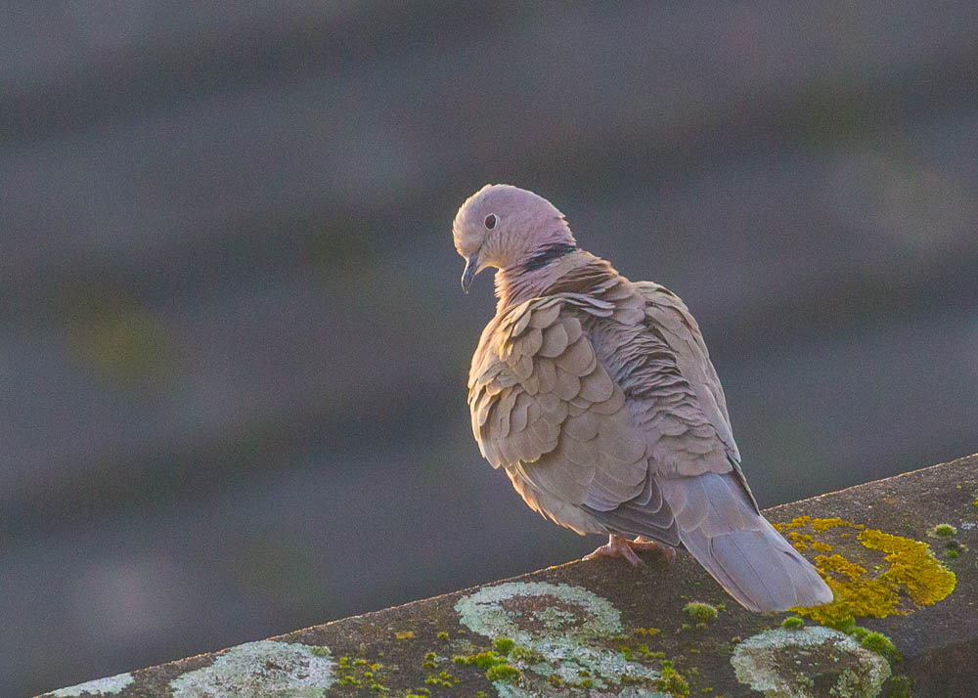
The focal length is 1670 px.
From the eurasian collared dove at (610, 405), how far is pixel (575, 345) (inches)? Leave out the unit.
1.5
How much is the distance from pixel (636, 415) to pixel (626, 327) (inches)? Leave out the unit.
2.3
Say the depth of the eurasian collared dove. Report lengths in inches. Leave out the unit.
31.4
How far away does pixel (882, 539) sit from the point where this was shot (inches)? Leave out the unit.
29.2
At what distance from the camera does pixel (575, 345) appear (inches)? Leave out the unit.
32.2
